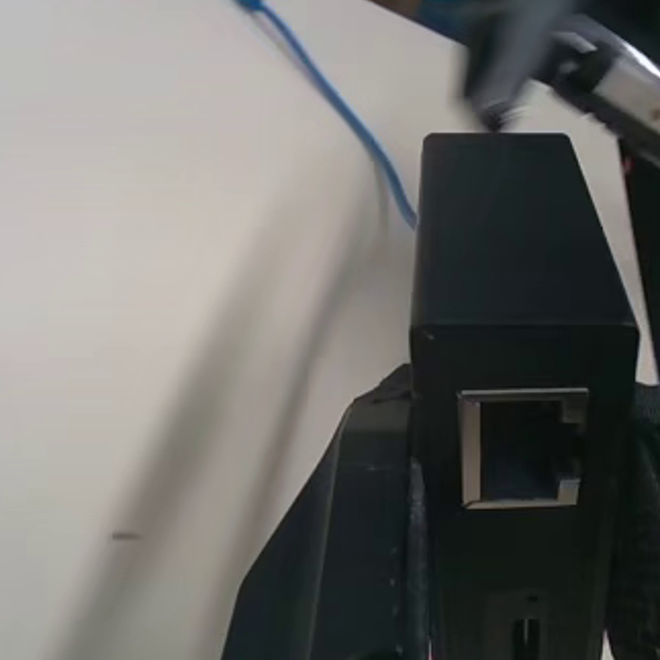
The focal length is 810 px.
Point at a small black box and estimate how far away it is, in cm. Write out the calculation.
Location: (524, 323)
Edge pixels: (413, 427), (626, 427)
Apparent size = 626 - 413 = 213 px
Actual size ≈ 2.0 cm
Distance from the camera = focal length * actual size / apparent size = 810 * 2.0 / 213 = 7.6 cm
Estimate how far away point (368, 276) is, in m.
0.334
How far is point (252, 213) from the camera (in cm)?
33.6
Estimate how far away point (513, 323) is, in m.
0.073
